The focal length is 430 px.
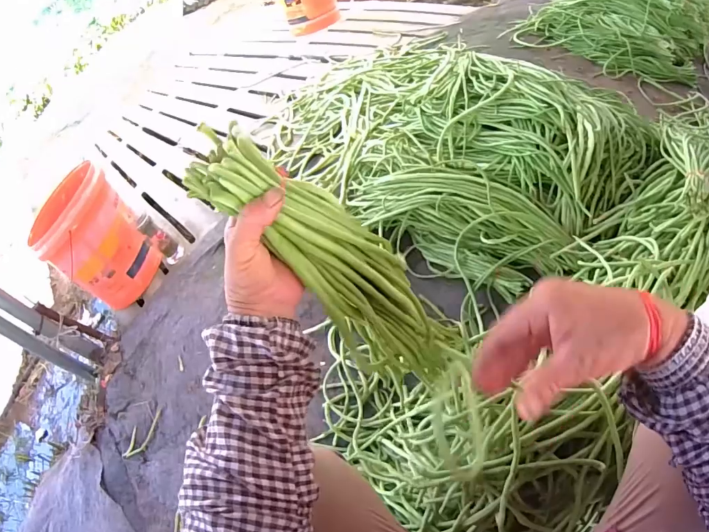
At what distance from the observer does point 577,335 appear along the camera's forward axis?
217 mm

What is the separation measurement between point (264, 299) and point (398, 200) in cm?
53.3

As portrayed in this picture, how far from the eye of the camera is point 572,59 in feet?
3.651

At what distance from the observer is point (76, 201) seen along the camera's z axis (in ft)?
3.038

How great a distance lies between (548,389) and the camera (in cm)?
21.6

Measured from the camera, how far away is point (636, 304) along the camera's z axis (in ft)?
0.679

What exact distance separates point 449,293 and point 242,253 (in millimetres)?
569

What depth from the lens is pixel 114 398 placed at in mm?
986

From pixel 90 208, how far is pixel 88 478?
716mm

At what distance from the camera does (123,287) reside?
1.117 meters

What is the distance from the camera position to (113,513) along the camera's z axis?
79.5 cm

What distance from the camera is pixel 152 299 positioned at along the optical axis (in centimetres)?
113.9

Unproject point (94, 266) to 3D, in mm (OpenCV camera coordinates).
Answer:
(-735, -23, 1032)

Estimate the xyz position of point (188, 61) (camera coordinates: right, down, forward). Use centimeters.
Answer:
(-118.9, -138.5, 250.3)

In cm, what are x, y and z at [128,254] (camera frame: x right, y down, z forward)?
(-66.2, -5.2, 110.9)
